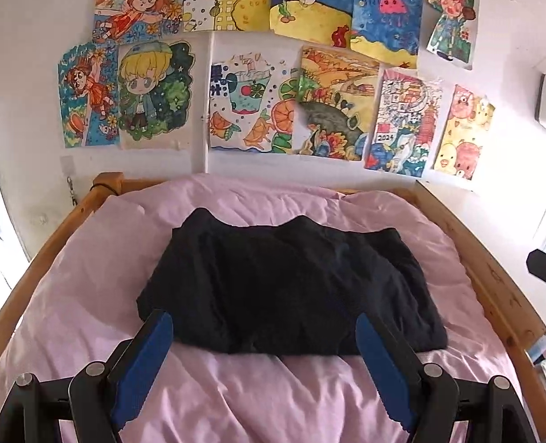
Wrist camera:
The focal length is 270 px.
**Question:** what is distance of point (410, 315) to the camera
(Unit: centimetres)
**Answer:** ~38.6 centimetres

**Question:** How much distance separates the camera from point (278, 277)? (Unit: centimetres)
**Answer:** ~39.1 centimetres

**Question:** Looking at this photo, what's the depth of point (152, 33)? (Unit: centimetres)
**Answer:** ~61.7 centimetres

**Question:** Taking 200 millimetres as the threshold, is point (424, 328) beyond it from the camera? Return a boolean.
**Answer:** True

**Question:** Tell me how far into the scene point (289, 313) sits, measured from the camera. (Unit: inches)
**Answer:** ~14.0 inches

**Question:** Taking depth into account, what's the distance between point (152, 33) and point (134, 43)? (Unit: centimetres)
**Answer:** ~7.7 centimetres

